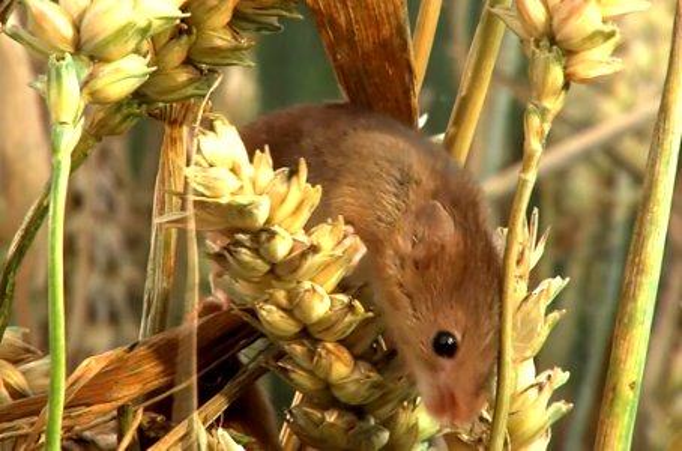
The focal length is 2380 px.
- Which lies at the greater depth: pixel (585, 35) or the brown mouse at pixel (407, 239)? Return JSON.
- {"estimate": "brown mouse at pixel (407, 239)"}
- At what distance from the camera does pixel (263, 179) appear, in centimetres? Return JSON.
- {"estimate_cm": 18.2}
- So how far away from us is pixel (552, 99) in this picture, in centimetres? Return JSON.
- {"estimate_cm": 17.7}
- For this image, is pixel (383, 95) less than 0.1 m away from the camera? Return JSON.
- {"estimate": false}
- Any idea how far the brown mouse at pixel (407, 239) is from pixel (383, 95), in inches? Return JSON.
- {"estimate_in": 2.5}
